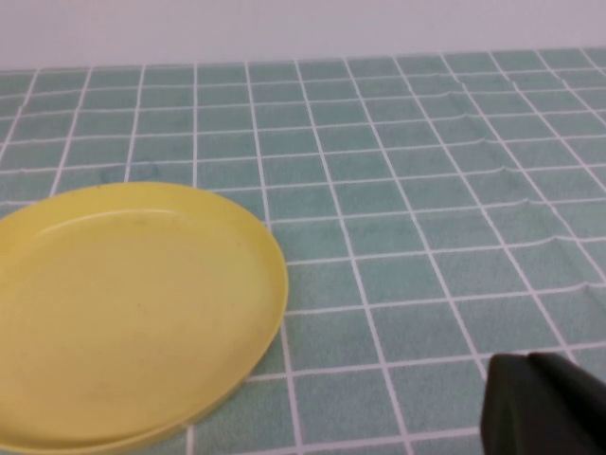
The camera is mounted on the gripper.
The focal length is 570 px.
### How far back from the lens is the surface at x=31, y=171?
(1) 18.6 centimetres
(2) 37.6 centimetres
(2) 37.6 centimetres

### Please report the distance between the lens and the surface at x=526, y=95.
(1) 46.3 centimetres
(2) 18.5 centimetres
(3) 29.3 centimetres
(1) 46.3 centimetres

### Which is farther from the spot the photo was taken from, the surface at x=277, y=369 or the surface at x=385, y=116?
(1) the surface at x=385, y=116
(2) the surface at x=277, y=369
(1) the surface at x=385, y=116

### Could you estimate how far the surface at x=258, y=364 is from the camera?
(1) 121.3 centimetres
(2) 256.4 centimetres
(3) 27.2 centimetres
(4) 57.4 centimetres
(3) 27.2 centimetres

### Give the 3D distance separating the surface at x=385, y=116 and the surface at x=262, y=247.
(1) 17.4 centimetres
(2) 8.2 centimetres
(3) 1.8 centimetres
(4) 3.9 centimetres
(1) 17.4 centimetres

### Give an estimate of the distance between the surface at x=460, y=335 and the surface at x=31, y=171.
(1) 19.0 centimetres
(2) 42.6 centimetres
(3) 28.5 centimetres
(3) 28.5 centimetres

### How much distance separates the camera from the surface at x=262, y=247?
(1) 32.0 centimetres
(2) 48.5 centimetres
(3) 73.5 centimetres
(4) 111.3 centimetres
(1) 32.0 centimetres

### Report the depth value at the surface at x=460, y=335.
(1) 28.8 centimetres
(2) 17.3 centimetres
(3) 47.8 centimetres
(1) 28.8 centimetres

